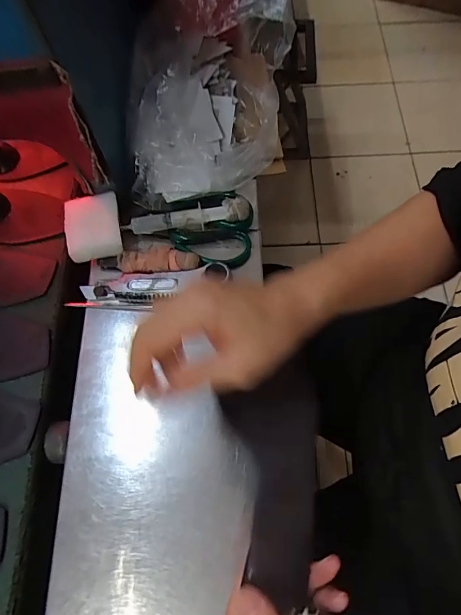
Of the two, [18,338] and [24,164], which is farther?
[24,164]

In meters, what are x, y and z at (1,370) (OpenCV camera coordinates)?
(-0.246, 0.068, 0.430)

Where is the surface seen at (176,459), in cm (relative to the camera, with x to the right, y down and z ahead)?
(-5.1, 14.3, 36.6)

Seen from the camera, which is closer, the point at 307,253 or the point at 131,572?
the point at 131,572

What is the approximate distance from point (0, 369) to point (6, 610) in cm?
22.1

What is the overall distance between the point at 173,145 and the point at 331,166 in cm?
130.4

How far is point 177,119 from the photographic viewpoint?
1.451ft

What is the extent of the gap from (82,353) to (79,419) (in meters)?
0.069

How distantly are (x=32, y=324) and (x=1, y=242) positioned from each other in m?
0.123

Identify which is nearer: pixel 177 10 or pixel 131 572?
pixel 131 572

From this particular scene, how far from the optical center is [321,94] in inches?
69.57

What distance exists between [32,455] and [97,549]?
11.5 cm

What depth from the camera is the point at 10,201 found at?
516 millimetres

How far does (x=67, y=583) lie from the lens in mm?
336

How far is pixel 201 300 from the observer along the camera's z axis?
239 millimetres

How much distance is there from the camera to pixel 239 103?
52.1cm

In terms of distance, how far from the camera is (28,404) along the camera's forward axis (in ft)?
1.361

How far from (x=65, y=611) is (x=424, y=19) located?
101.54 inches

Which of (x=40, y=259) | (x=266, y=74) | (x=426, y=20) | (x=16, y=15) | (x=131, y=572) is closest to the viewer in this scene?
(x=16, y=15)

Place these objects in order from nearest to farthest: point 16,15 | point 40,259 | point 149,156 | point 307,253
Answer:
point 16,15
point 149,156
point 40,259
point 307,253

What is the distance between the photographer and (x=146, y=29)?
19.85 inches

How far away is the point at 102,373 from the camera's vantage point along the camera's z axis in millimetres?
405

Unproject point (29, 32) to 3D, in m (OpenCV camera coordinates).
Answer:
(-0.147, -0.201, 0.295)
